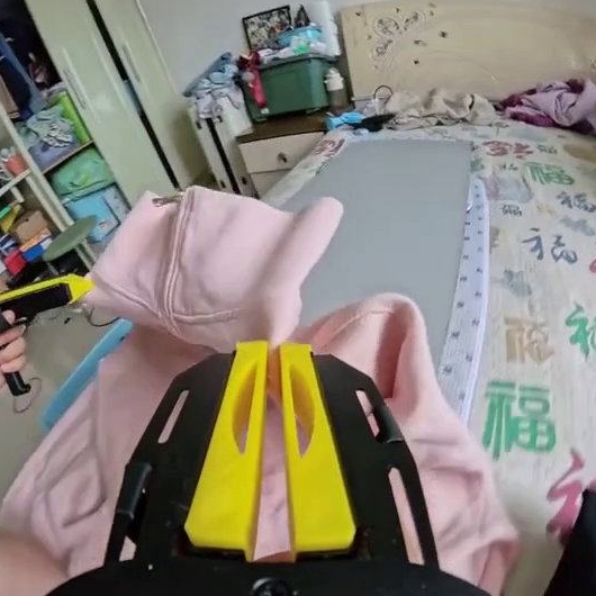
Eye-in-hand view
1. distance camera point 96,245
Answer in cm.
203.6 cm
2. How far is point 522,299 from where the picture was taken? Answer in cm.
45.2 cm
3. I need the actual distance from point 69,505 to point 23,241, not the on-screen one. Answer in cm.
205.3 cm
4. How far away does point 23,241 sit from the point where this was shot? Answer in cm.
155.3 cm
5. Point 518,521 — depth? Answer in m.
0.224 m
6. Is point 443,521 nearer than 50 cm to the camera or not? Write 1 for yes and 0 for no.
1
